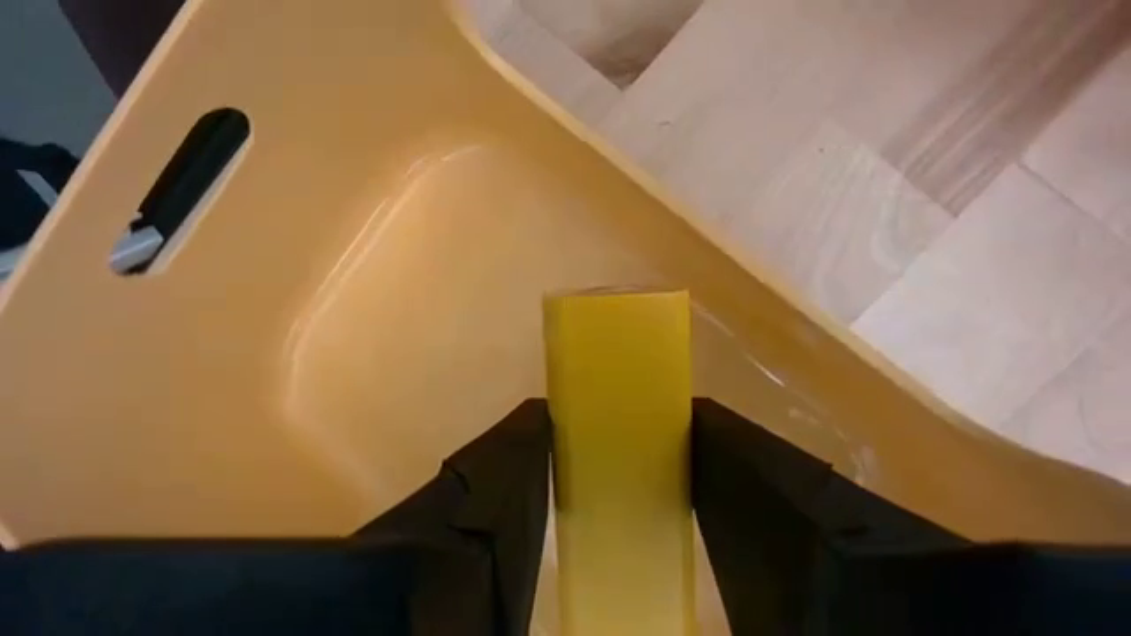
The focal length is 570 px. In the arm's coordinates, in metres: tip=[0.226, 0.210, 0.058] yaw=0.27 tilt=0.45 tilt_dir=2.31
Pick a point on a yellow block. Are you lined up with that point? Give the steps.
Yellow block: pixel (615, 407)
Spot straight below the gripper: (624, 418)
Error right in the picture ≈ 0.001 m
Error up in the picture ≈ 0.004 m
Picture right, in the arm's axes = (cos(yaw), sin(yaw)) = (cos(0.27), sin(0.27)) = (0.964, 0.267)
Picture up, in the arm's axes = (-sin(yaw), cos(yaw)) = (-0.267, 0.964)
Move = error right * picture right + error up * picture up = 0.001 * (0.964, 0.267) + 0.004 * (-0.267, 0.964) = (0.000, 0.004) m
New position = tip + move = (0.226, 0.210) + (0.000, 0.004) = (0.226, 0.214) m
Length of the move = sqrt(0.000^2 + 0.004^2) = 0.004 m
Lined up (within 0.02 m)? 0.004 < 0.02, so yes
